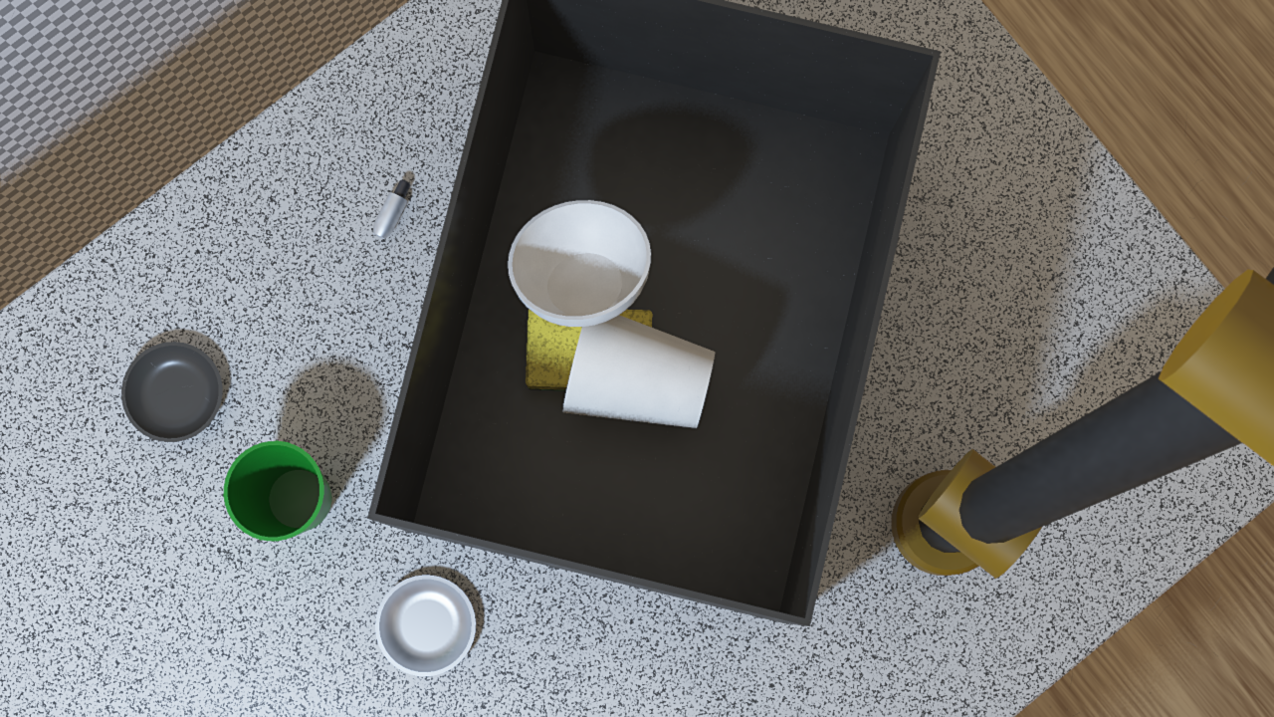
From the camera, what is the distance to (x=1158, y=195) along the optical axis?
2.411m

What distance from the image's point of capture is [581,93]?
149.0cm

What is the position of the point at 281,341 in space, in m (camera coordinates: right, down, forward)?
(-0.280, -0.014, 1.466)

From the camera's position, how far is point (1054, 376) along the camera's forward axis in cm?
146.5

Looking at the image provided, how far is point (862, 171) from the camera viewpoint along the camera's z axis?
148.3 centimetres

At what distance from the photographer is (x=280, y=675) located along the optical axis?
4.698 feet

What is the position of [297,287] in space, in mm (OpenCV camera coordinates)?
(-268, -56, 1471)

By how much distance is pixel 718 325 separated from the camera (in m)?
1.466

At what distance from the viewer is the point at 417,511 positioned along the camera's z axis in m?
1.446

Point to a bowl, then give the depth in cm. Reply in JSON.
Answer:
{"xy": [579, 263], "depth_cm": 138.5}

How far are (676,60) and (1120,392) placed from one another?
43.4 cm

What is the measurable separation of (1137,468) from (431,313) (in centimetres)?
52.1

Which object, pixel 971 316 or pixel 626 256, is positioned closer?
pixel 626 256

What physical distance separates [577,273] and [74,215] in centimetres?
88.8

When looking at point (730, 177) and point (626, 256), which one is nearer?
point (626, 256)

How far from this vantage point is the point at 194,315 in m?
1.468

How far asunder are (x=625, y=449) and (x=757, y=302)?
156 mm
